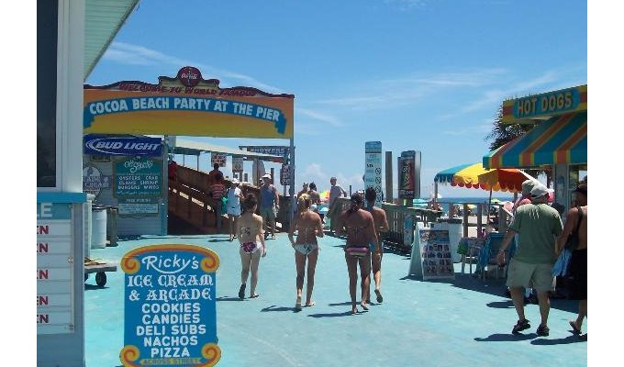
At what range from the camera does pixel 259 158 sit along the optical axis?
29.1m

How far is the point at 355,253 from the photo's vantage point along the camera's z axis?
928 cm

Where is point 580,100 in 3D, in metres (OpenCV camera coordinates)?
(4.42, -1.37, 11.66)

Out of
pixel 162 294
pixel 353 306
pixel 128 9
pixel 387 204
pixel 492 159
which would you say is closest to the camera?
pixel 162 294

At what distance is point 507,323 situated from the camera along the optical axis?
8.72 metres

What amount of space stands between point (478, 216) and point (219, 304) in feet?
26.2

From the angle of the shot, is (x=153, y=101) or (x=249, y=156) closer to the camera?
(x=153, y=101)

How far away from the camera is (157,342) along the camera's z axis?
5.44 meters

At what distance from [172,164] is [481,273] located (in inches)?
493

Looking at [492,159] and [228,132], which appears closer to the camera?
[492,159]

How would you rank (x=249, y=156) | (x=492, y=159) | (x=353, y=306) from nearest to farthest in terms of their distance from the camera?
(x=353, y=306) < (x=492, y=159) < (x=249, y=156)

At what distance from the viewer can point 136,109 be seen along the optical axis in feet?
64.4

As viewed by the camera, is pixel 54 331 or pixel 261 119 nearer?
pixel 54 331

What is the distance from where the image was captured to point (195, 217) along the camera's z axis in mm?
22156

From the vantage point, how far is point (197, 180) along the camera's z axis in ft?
75.4

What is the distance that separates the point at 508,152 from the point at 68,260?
980cm

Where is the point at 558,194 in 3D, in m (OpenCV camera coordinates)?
(4.44, 0.21, 12.76)

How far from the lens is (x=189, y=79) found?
65.2 feet

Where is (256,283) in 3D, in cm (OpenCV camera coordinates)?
(-84, 152, 1070)

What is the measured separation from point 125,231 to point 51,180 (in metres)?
14.3

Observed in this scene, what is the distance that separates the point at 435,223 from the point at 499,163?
1.85m

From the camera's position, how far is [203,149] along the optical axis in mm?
23391

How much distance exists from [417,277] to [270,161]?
2152cm
